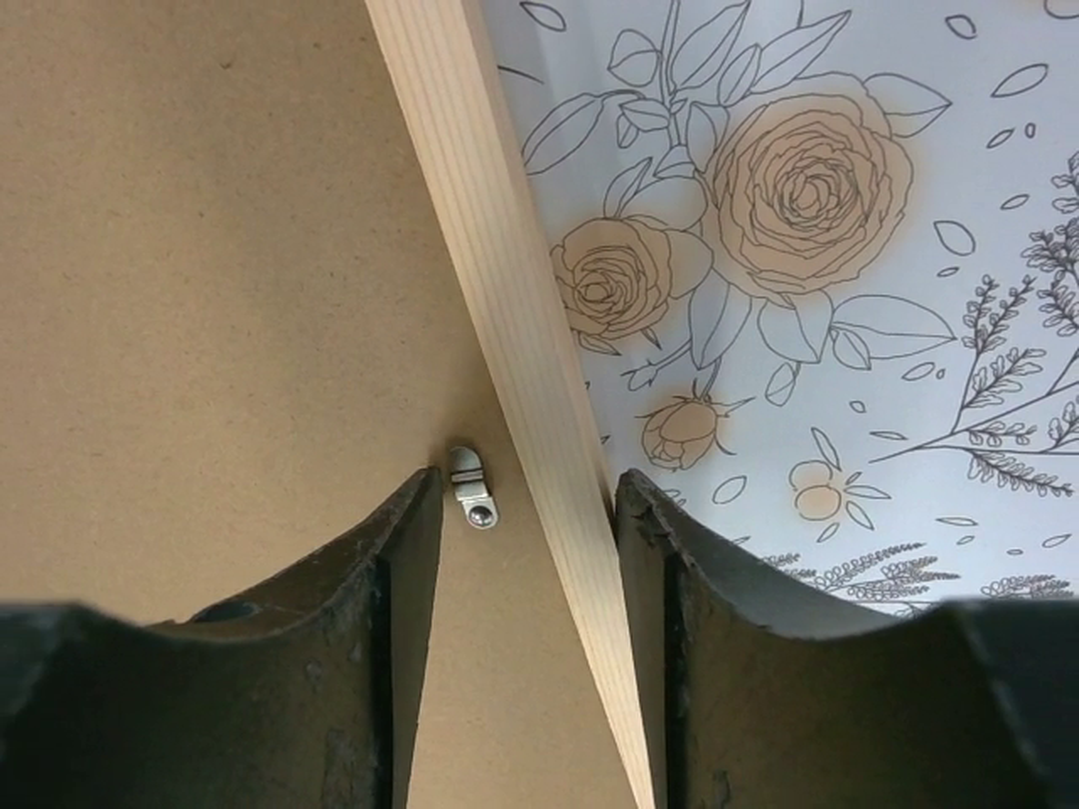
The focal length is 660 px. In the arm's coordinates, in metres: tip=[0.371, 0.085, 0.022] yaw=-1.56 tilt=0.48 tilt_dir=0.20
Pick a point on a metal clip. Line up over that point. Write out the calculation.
Metal clip: pixel (466, 467)
Where the gripper would land: (527, 484)
Error right in the image ≈ -0.015 m
Error up in the image ≈ 0.001 m
Image right, in the arm's axes = (cos(yaw), sin(yaw)) = (cos(-1.56), sin(-1.56)) = (0.011, -1.000)
Image up, in the arm's axes = (-sin(yaw), cos(yaw)) = (1.000, 0.011)
Move = error right · image right + error up · image up = -0.015 · (0.011, -1.000) + 0.001 · (1.000, 0.011) = (0.001, 0.015) m
Goal = tip + move = (0.371, 0.085) + (0.001, 0.015) = (0.372, 0.100) m
Distance to move = √(0.001² + 0.015²) = 0.015 m
Lined up before moving (within 0.02 m)? 0.015 < 0.02, so yes
